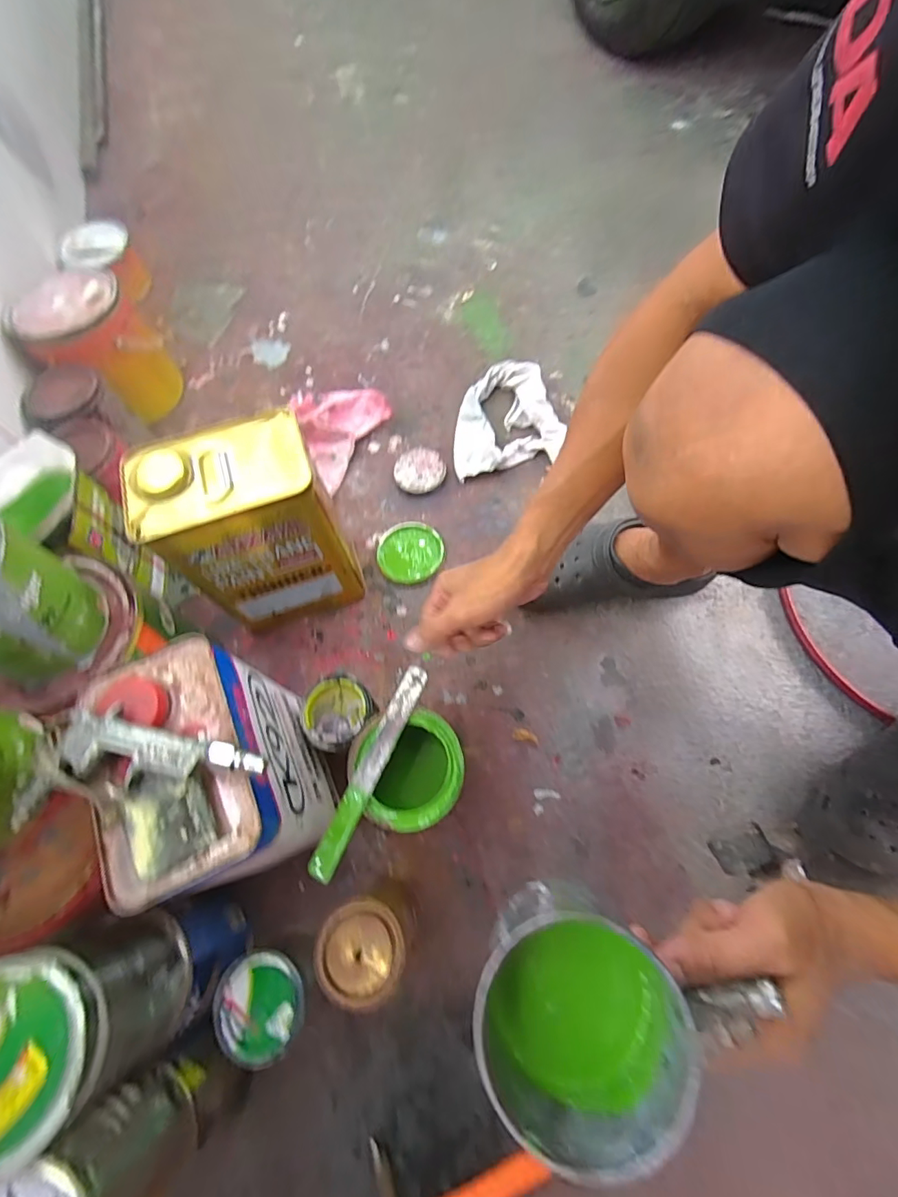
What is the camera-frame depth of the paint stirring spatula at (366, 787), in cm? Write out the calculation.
Edge pixels: (420, 666), (315, 880)
Actual span across the view ≈ 22.1 cm
Apparent span = √((420 - 315)² + (880 - 666)²) = 238 px
Focal length ≈ 480 px
Distance = focal length × actual span / apparent span = 480 × 22.1 / 238 = 44.6 cm
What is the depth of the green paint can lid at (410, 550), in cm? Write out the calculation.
Edge pixels: (375, 554), (446, 554)
Actual span across the view ≈ 9.9 cm
Apparent span = 446 - 375 = 71 px
Distance = focal length × actual span / apparent span = 480 × 9.9 / 71 = 66.9 cm
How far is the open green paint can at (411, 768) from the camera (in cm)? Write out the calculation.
Edge pixels: (419, 706), (418, 832)
Actual span across the view ≈ 13.2 cm
Apparent span = √((419 - 418)² + (832 - 706)²) = 126 px
Distance = focal length × actual span / apparent span = 480 × 13.2 / 126 = 50.3 cm
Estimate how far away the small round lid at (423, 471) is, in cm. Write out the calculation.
Edge pixels: (392, 471), (446, 471)
Actual span across the view ≈ 8.2 cm
Apparent span = 446 - 392 = 54 px
Distance = focal length × actual span / apparent span = 480 × 8.2 / 54 = 72.9 cm
